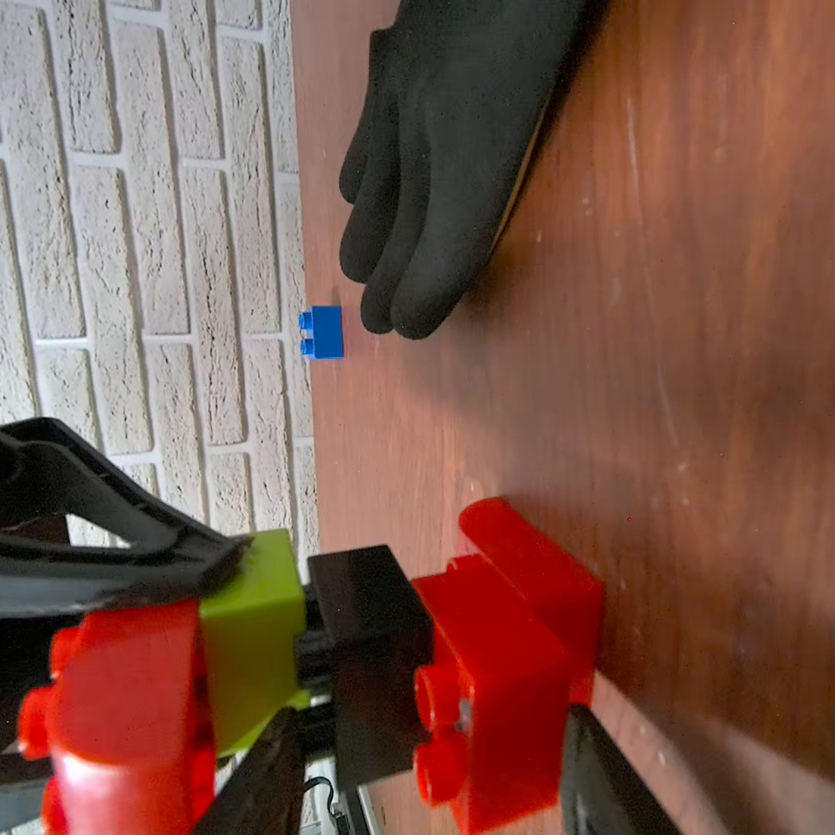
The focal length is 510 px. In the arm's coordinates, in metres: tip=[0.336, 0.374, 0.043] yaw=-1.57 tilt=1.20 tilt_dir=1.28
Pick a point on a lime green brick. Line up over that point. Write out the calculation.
Lime green brick: pixel (252, 616)
Going straight down, the gripper lands at: (440, 735)
Error right in the image ≈ -0.029 m
Error up in the image ≈ 0.014 m
Image right, in the arm's axes = (cos(yaw), sin(yaw)) = (cos(-1.57), sin(-1.57)) = (0.001, -1.000)
Image up, in the arm's axes = (-sin(yaw), cos(yaw)) = (1.000, 0.001)
Move = error right × image right + error up × image up = -0.029 × (0.001, -1.000) + 0.014 × (1.000, 0.001) = (0.014, 0.029) m
Goal = tip + move = (0.336, 0.374) + (0.014, 0.029) = (0.350, 0.403) m
Length of the move = √(0.014² + 0.029²) = 0.032 m
Already lined up (within 0.02 m)? 0.032 ≥ 0.02, so no
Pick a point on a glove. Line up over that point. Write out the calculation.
Glove: pixel (464, 58)
Going straight down, the gripper lands at: (440, 735)
Error right in the image ≈ -0.023 m, after correcting for the viewing angle (in raw pixels, the point is right of the landing spot)
Error up in the image ≈ 0.118 m
Image right, in the arm's axes = (cos(yaw), sin(yaw)) = (cos(-1.57), sin(-1.57)) = (0.001, -1.000)
Image up, in the arm's axes = (-sin(yaw), cos(yaw)) = (1.000, 0.001)
Move = error right × image right + error up × image up = -0.023 × (0.001, -1.000) + 0.118 × (1.000, 0.001) = (0.118, 0.023) m
Goal = tip + move = (0.336, 0.374) + (0.118, 0.023) = (0.454, 0.397) m
Length of the move = √(0.118² + 0.023²) = 0.120 m
Already lined up (within 0.02 m)? 0.120 ≥ 0.02, so no
